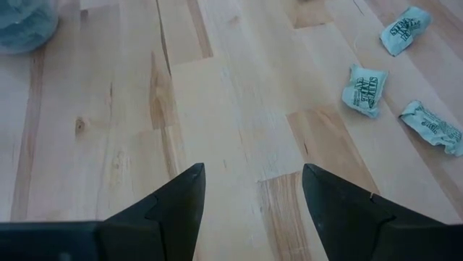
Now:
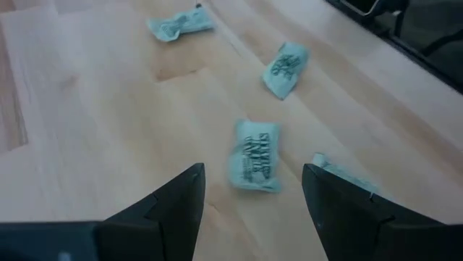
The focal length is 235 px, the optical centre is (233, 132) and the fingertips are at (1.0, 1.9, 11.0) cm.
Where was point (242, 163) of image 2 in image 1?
[354, 93]
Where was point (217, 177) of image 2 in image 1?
[333, 100]
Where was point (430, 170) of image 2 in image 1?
out of view
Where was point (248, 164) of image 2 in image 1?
[358, 95]
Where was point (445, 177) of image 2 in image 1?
out of view
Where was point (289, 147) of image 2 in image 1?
[391, 92]
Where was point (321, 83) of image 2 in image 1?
[435, 47]
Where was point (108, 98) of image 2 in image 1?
[260, 36]
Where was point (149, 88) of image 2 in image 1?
[288, 33]
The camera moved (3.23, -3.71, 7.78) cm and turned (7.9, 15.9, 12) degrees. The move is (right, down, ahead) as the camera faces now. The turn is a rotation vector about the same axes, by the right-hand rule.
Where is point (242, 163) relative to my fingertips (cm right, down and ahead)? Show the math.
Same point in image 1: (354, 93)
Lens distortion: small
With the camera's turn undone = (354, 93) rotated by (-7.9, -15.9, -12) degrees = (273, 112)
Shift in y = 112 − 163 = -51 px
Pixels from centre = 112 − 132 = -20 px
Depth = (focal length × move down − pixels from centre × move ahead) / shift = (235 × (-3.71) − (-20) × 7.78) / (-51) = (-871.85 − (-155.6)) / (-51) = -716.25 / (-51) = 14.0 cm
Right of the camera = (x − centre x) × depth / focal length = (242 − 233) × 14.0 / 235 = 0.5 cm
Down from the camera = (y − centre y) × depth / focal length = (163 − 132) × 14.0 / 235 = 1.8 cm
Offset = (right, down, depth) − fingertips = (0.5, 1.8, 14.0) − (1.0, 1.9, 11.0) = (-0.5, -0.1, 3.0) cm
Between the fingers? no
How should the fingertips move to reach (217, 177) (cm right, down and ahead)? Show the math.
Same point in image 1: (333, 100)
Lens distortion: small
With the camera's turn undone = (333, 100) rotated by (-7.9, -15.9, -12) degrees = (257, 122)
Shift in y = 122 − 177 = -55 px
Pixels from centre = 122 − 132 = -10 px
Depth = (focal length × move down − pixels from centre × move ahead) / shift = (235 × (-3.71) − (-10) × 7.78) / (-55) = (-871.85 − (-77.8)) / (-55) = -794.05 / (-55) = 14.4 cm
Right of the camera = (x − centre x) × depth / focal length = (217 − 233) × 14.4 / 235 = -1.0 cm
Down from the camera = (y − centre y) × depth / focal length = (177 − 132) × 14.4 / 235 = 2.8 cm
Offset = (right, down, depth) − fingertips = (-1.0, 2.8, 14.4) − (1.0, 1.9, 11.0) = (-2.0, 0.9, 3.4) cm
Between the fingers? no
